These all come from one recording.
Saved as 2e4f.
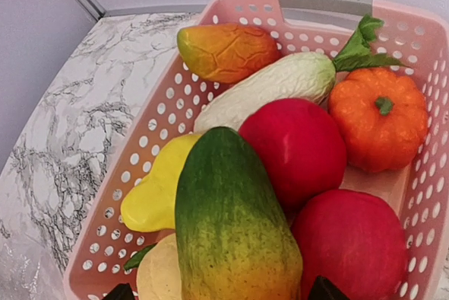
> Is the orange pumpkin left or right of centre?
right
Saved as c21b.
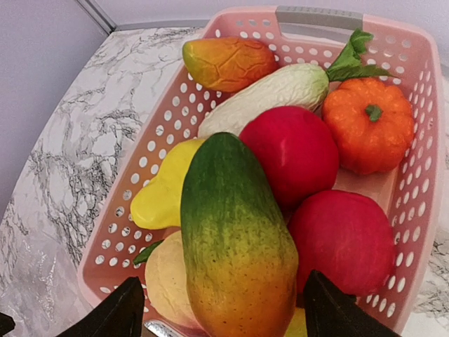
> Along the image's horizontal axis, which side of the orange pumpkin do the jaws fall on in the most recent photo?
left
